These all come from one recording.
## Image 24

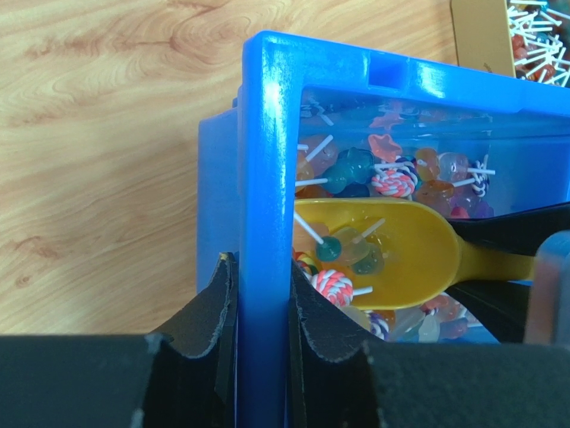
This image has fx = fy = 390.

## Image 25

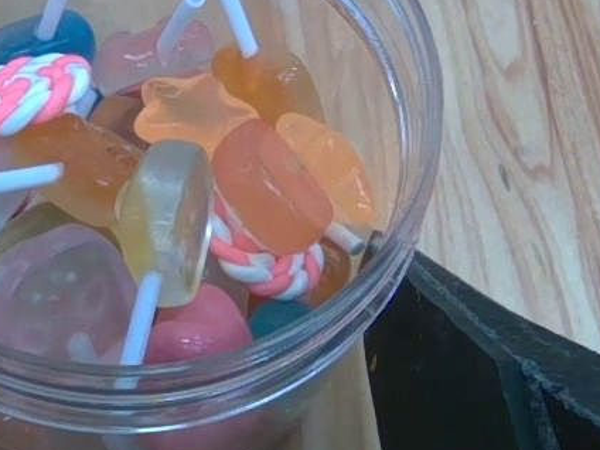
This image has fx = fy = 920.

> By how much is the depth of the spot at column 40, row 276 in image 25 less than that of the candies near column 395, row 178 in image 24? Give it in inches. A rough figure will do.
4 in
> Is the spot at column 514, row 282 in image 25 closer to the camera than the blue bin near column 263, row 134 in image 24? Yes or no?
No
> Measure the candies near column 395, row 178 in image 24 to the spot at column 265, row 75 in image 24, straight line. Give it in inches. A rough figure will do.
6 in
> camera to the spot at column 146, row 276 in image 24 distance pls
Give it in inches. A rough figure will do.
9 in
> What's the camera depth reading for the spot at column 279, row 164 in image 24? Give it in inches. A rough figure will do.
4 in
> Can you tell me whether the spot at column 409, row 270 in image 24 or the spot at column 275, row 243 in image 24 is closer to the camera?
The spot at column 275, row 243 in image 24
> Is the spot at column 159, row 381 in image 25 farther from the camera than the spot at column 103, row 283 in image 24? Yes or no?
No
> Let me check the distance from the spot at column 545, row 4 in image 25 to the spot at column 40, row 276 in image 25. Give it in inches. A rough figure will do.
5 in
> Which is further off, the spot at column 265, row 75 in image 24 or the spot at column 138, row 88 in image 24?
The spot at column 138, row 88 in image 24
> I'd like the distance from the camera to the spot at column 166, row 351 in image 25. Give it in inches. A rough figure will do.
4 in
